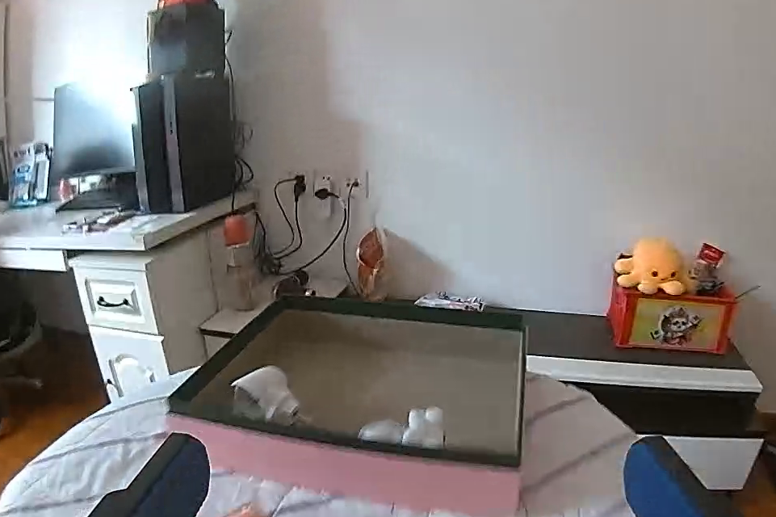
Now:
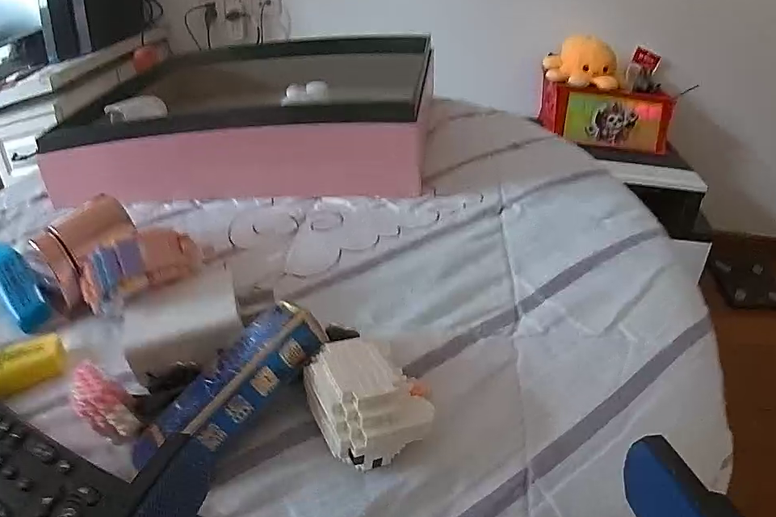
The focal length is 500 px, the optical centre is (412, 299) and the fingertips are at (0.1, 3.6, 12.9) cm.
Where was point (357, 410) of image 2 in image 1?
out of view
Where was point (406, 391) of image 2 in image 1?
out of view
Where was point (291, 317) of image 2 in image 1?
out of view
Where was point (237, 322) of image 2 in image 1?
out of view
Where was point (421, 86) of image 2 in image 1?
[520, 416]
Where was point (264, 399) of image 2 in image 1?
out of view
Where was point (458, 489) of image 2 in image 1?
out of view
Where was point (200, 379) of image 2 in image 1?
out of view
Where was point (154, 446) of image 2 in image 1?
out of view
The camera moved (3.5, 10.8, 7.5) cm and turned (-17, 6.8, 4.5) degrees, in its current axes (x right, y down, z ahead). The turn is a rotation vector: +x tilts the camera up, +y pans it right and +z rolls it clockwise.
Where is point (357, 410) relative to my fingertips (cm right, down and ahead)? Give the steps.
Match in image 1: out of view, so can't triangulate
Depth by eye ≈ 13.8 cm
Right of the camera ≈ -1.6 cm
Down from the camera ≈ 3.2 cm
From the fingertips = (right, down, depth) − fingertips = (-1.6, 3.2, 13.8) − (0.1, 3.6, 12.9) = (-1.7, -0.4, 0.9) cm
Would closing now pinch that exact spot? maybe
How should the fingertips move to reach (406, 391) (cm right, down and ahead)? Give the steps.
Match in image 1: out of view, so can't triangulate
Depth by eye ≈ 14.8 cm
Right of the camera = (x − centre x) × depth / focal length = (406 − 412) × 14.8 / 500 = -0.2 cm
Down from the camera = (y − centre y) × depth / focal length = (391 − 299) × 14.8 / 500 = 2.7 cm
From the fingertips = (right, down, depth) − fingertips = (-0.2, 2.7, 14.8) − (0.1, 3.6, 12.9) = (-0.3, -0.9, 1.9) cm
Would closing now pinch that exact spot? no
